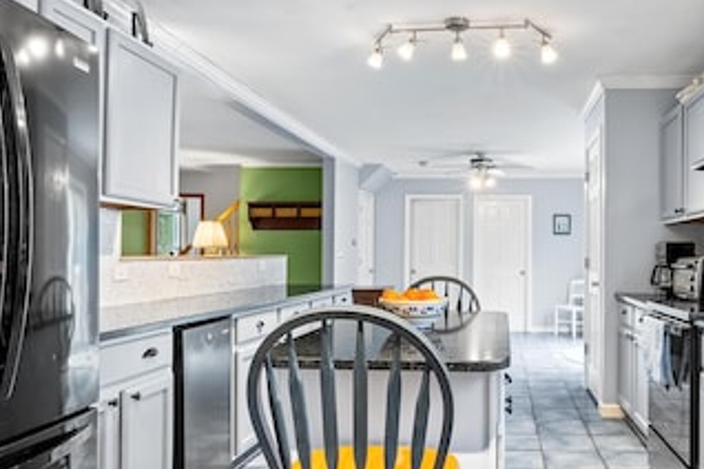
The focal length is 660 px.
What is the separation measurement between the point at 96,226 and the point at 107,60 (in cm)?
120

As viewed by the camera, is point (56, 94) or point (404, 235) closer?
point (56, 94)

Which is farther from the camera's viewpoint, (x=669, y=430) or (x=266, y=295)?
(x=266, y=295)

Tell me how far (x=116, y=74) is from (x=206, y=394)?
1411mm

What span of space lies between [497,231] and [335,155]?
10.0 feet

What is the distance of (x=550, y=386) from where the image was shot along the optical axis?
5.30 meters

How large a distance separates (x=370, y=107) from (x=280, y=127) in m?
0.86

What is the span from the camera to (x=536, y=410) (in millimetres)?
4485

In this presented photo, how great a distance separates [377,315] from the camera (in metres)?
1.26

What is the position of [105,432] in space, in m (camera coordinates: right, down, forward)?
(-0.80, 0.67, 2.41)

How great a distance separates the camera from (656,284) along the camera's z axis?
13.3 ft

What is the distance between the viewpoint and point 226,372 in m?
3.32

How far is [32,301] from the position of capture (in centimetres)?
166

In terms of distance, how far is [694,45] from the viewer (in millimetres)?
3567

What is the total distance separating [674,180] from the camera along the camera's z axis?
156 inches

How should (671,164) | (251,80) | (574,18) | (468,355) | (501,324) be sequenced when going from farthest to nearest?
(251,80) → (671,164) → (574,18) → (501,324) → (468,355)

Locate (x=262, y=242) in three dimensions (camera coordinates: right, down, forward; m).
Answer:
(-1.06, 0.11, 8.78)

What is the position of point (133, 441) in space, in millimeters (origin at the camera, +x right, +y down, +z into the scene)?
(-760, 753, 2571)

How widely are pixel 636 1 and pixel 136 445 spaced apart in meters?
2.86

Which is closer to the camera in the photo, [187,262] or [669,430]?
[669,430]

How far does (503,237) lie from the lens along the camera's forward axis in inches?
370

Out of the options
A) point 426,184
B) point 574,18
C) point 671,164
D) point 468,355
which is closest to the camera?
point 468,355

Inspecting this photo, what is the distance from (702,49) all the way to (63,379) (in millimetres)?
3620
